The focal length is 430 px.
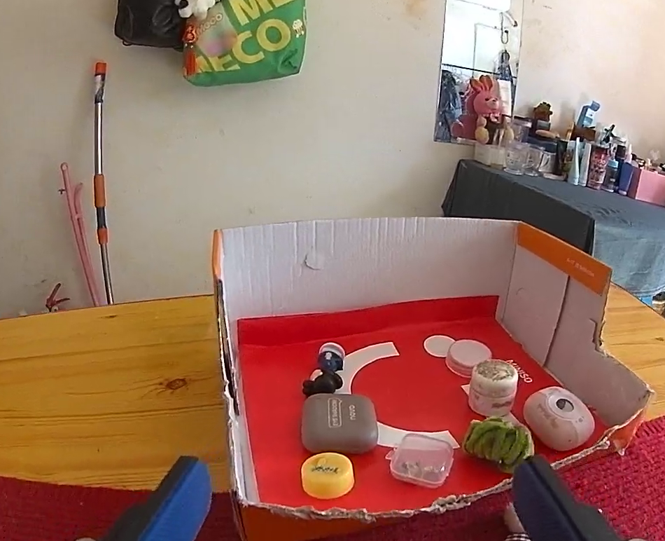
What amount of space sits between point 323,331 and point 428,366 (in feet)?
0.312

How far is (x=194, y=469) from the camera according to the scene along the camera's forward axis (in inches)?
3.74

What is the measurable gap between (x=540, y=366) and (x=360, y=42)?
1.144 m

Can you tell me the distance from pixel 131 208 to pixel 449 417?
3.990 ft

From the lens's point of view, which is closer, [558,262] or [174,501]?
[174,501]

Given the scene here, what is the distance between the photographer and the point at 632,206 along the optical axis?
1.046 m

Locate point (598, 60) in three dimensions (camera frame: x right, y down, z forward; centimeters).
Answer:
(97.3, -85.7, 127.4)

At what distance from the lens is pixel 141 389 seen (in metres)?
0.316

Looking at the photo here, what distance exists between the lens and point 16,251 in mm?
1177

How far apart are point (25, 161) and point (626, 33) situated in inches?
86.97

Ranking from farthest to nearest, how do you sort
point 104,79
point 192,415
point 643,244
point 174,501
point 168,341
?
point 104,79 > point 643,244 > point 168,341 > point 192,415 > point 174,501

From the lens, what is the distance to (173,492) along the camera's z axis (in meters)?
0.084

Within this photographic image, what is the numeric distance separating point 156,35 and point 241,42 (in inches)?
9.12

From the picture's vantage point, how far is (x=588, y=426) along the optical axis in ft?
0.767

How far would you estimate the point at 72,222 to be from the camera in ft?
3.824

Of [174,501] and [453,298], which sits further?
[453,298]

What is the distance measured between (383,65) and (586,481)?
1.253 m

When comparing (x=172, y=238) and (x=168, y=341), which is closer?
(x=168, y=341)

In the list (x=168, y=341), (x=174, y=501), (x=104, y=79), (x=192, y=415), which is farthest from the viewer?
(x=104, y=79)

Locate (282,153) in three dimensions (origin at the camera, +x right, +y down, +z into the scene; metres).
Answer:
(-0.153, -0.356, 1.268)

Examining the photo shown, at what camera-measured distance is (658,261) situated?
0.858 meters

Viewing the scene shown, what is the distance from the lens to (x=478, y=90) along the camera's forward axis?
1268 mm

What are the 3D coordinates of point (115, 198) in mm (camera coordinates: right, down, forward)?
(-666, -244, 1200)
